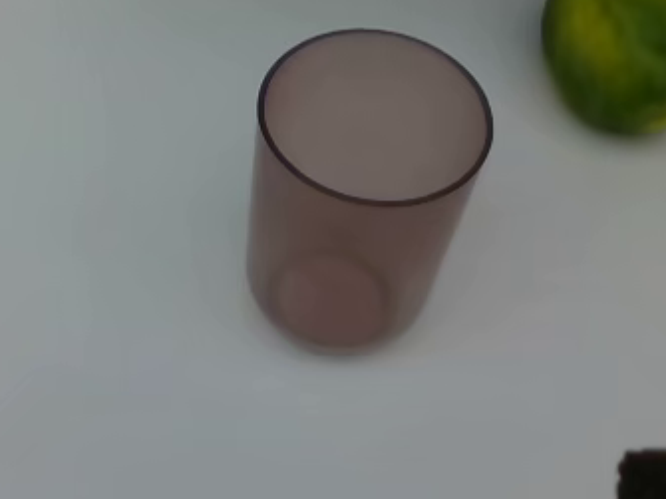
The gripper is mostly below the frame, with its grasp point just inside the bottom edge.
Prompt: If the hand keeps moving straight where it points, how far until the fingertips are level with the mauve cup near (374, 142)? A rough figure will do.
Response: 24cm in the pointing direction.

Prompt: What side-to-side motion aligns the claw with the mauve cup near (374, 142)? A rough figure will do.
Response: It's 6cm to the right.

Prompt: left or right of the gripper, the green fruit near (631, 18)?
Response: right

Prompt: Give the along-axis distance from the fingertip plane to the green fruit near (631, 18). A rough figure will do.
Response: Close to 32cm.

